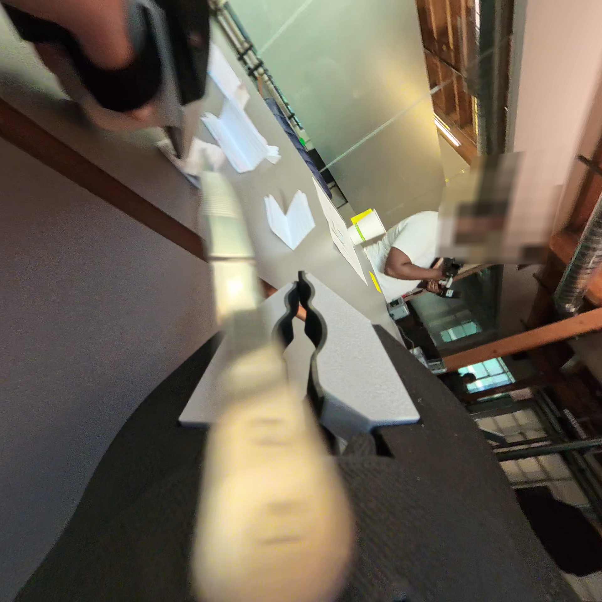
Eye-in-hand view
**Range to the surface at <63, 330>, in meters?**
Maybe 0.092 meters.

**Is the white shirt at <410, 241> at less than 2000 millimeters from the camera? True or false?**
true

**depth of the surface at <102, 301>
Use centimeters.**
Roughly 10.8 centimeters.

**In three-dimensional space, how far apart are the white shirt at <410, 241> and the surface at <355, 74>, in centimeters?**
About 144.3 centimeters, straight-line.

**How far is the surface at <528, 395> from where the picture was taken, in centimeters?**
Depth: 472.9 centimeters.

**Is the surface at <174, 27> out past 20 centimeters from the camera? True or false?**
false

